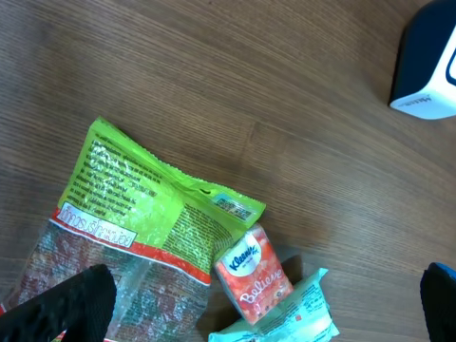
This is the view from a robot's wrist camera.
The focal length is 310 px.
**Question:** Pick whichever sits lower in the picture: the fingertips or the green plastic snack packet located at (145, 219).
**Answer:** the fingertips

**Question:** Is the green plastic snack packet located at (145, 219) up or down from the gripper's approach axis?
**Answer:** down

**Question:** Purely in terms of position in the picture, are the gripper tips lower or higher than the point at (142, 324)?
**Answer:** higher

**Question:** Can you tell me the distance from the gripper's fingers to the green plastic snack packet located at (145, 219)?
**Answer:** 14.0 cm

